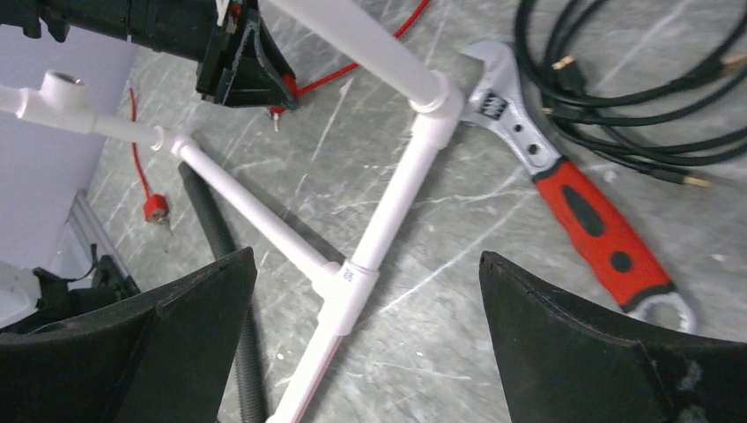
How far off is the adjustable wrench @ (631,275) from the hand's fingertips? No need to be exact.
Answer: 19 centimetres in a straight line.
